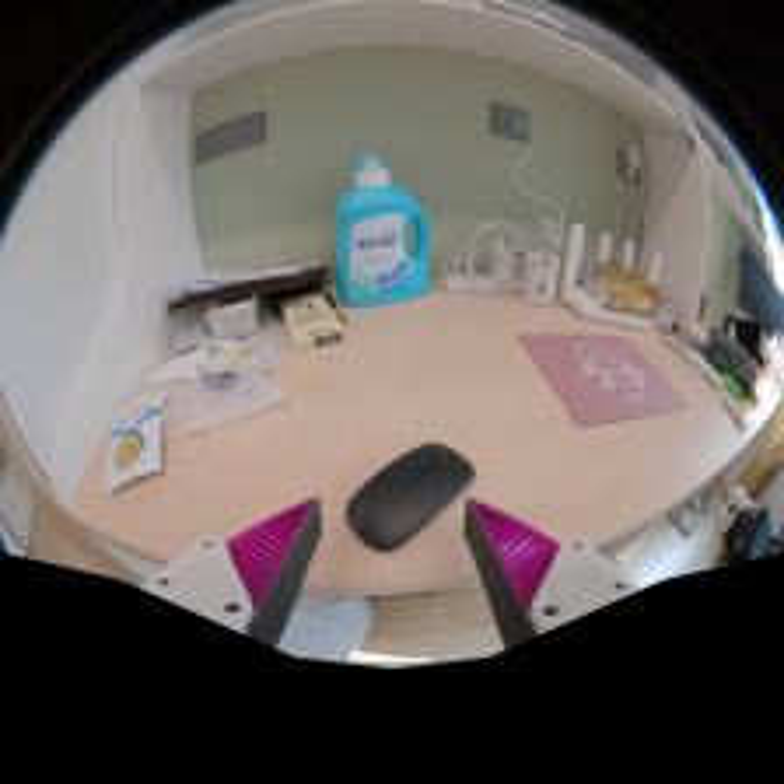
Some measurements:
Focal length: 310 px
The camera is 21.8 centimetres above the work surface.
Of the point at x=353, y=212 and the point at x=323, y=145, the point at x=323, y=145 is higher.
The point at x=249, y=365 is 3.4 centimetres above the work surface.
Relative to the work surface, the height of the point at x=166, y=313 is 6.0 centimetres.
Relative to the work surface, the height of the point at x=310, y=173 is 26.3 centimetres.
